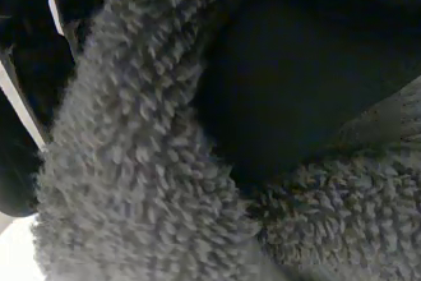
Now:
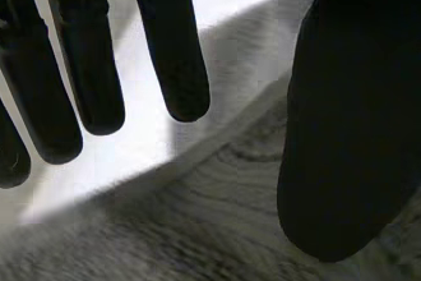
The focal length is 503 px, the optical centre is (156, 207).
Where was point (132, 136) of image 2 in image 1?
hidden
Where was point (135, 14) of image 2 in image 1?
hidden
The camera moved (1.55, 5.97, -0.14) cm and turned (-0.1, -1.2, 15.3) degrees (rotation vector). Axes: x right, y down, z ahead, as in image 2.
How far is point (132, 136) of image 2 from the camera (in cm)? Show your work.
In image 1: hidden, so can't triangulate
Depth: about 45.5 cm
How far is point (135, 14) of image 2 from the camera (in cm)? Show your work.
In image 1: hidden, so can't triangulate
Depth: about 70.5 cm
